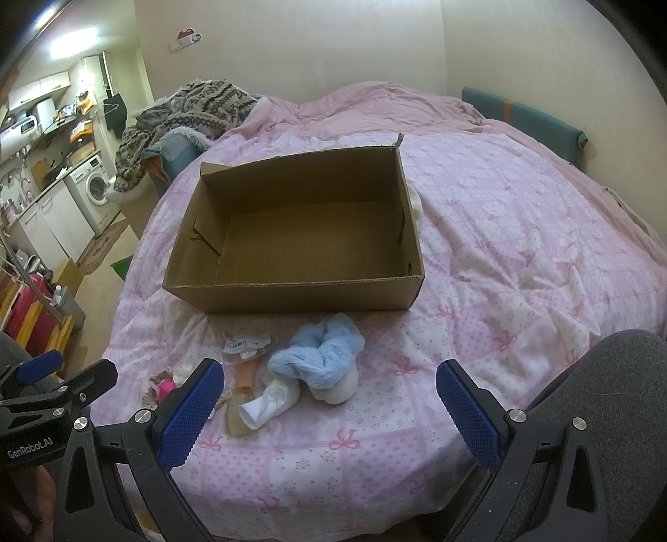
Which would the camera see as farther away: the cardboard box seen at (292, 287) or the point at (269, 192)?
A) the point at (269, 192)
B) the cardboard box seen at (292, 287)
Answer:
A
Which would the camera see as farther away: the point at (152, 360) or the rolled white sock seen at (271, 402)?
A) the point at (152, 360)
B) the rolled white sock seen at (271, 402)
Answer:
A
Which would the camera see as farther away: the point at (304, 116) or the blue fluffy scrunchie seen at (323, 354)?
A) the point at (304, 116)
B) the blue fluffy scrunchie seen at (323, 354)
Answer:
A
